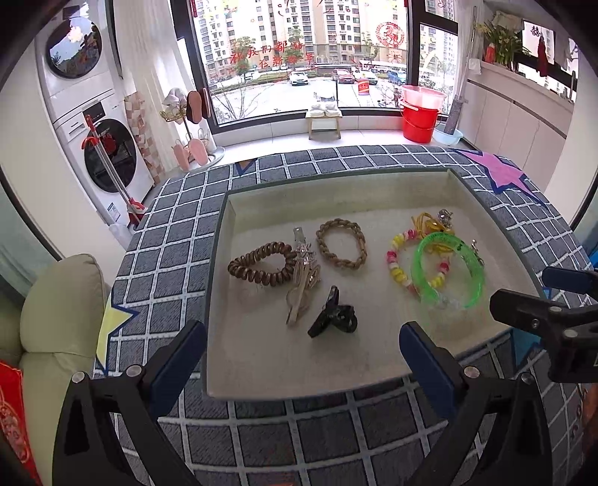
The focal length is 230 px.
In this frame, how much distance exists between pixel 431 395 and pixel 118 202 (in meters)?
1.59

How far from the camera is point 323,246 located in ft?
0.70

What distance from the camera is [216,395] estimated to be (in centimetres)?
11.5

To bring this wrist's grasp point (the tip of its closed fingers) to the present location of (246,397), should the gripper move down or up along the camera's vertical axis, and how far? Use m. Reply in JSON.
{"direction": "down", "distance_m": 0.047}

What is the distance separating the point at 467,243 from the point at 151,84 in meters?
1.96

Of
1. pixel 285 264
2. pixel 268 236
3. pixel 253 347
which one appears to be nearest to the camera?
pixel 253 347

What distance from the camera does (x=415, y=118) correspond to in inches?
55.06

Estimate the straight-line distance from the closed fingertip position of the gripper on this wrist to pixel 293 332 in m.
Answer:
0.05

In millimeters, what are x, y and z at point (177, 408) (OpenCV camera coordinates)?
(-98, 122, 134)

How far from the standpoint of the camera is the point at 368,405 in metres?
0.13

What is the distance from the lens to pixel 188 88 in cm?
126.2

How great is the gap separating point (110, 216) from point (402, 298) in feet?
4.82

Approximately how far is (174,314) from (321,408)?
0.504 ft

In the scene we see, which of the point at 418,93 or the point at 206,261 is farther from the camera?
the point at 418,93

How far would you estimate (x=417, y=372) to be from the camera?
0.08 m

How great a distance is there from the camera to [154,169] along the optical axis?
4.726 ft

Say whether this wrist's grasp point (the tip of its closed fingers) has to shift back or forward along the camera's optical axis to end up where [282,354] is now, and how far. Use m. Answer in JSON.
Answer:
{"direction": "forward", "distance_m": 0.029}

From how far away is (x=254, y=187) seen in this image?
0.809ft

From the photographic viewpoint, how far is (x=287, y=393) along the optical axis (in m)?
0.11

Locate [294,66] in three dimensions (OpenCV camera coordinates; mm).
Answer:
(-56, -1491, 1362)

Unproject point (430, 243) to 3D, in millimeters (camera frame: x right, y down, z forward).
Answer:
(122, -11, 195)

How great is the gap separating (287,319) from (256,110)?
197.8 cm

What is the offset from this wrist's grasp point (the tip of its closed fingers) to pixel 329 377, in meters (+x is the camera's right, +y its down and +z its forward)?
(0.020, 0.050, 0.015)

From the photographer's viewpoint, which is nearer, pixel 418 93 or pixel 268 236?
pixel 268 236

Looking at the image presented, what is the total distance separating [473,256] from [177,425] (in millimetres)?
296

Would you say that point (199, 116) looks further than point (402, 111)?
No

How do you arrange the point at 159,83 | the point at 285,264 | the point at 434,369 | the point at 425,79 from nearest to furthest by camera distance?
the point at 434,369
the point at 285,264
the point at 159,83
the point at 425,79
